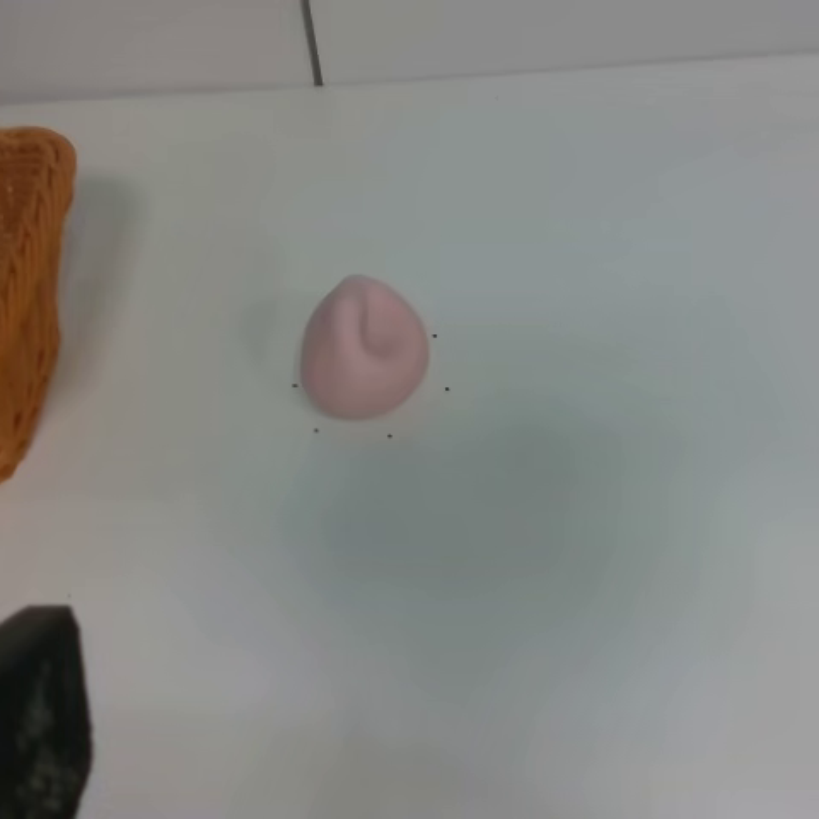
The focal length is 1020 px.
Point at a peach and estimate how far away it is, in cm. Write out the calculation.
Pixel: (359, 347)
Endpoints: (312, 402), (409, 305)
Size in pixels = √((409 − 312)² + (402 − 305)²) = 137 px
Actual size ≈ 6.6 cm
Depth = focal length × actual size ÷ size in pixels = 1020 × 6.6 ÷ 137 = 49.1 cm
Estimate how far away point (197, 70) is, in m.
0.706
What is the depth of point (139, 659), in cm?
42.1
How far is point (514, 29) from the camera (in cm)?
68.0
